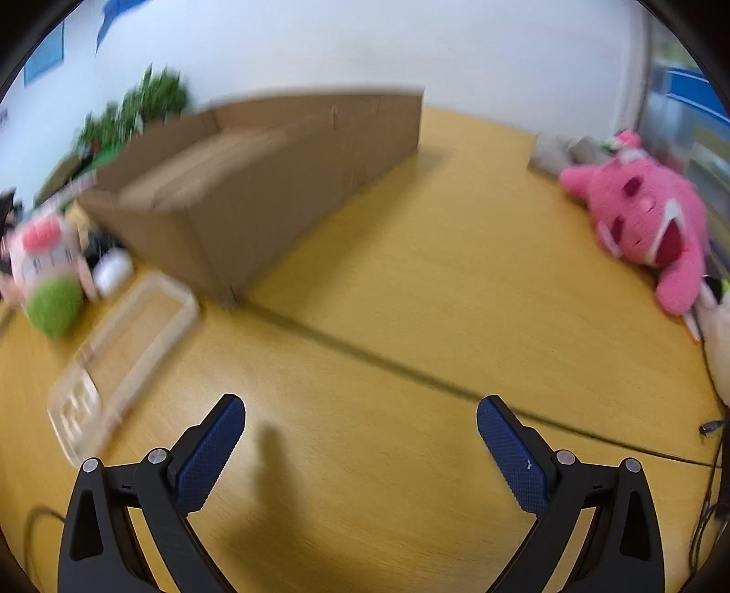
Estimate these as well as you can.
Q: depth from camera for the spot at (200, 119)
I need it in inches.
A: 16.0
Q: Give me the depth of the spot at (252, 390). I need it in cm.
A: 11.6
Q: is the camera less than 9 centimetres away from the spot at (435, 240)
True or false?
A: False
